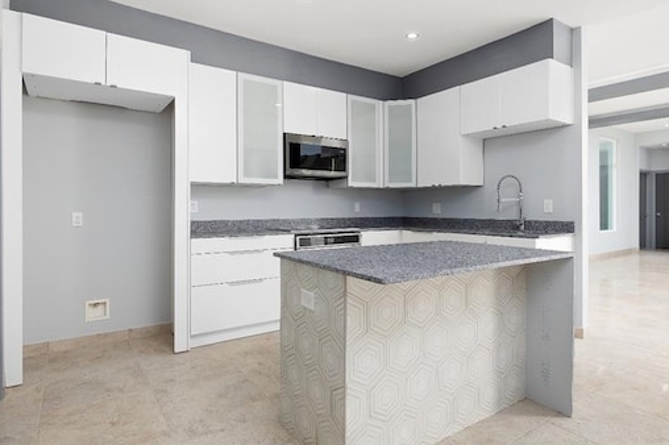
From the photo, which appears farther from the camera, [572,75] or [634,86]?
[634,86]

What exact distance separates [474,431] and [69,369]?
2676 mm

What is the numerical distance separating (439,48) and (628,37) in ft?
5.96

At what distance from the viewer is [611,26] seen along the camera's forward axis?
3639 millimetres

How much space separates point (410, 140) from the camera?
186 inches

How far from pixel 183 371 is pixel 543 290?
236 cm

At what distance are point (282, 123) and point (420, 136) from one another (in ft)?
5.20

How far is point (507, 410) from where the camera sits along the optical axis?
226 centimetres

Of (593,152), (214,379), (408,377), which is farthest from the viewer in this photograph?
(593,152)

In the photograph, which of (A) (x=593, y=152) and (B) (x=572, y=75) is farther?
(A) (x=593, y=152)

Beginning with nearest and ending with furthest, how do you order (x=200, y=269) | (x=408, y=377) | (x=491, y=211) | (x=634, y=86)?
(x=408, y=377)
(x=200, y=269)
(x=491, y=211)
(x=634, y=86)

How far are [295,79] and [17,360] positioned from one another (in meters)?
3.27

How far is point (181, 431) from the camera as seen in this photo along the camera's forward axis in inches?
84.7

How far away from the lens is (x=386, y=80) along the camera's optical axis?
5.14 meters

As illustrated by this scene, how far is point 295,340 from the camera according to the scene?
2060 mm

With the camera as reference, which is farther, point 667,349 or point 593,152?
point 593,152

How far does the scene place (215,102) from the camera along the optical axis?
360cm

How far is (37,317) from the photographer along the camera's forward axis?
10.9 feet

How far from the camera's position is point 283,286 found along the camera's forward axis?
2.15 m

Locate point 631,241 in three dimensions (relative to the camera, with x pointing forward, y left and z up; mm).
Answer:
(8740, -6378, -405)

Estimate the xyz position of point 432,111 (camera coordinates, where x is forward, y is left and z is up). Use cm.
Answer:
(448, -106, 120)

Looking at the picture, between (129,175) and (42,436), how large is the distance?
2.11m

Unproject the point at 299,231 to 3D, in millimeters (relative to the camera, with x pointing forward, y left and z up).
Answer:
(3878, 314, -76)
